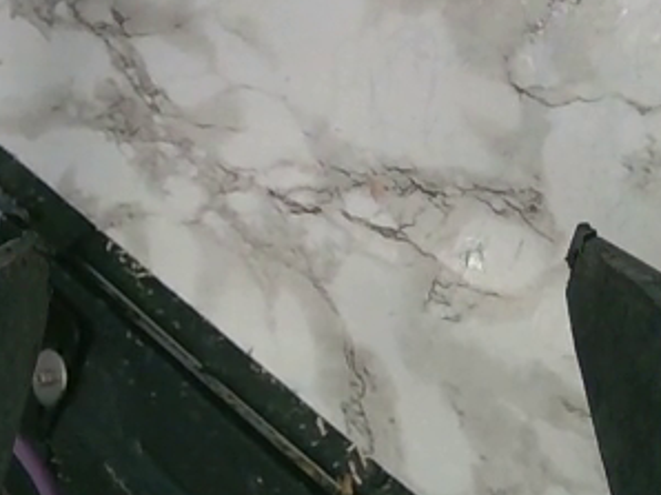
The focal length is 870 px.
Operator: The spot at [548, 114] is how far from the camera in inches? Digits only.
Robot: 11.4
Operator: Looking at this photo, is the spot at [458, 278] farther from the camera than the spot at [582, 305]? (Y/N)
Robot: Y.
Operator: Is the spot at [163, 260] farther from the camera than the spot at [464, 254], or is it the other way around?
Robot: spot at [163, 260]
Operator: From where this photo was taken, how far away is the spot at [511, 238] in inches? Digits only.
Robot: 11.8
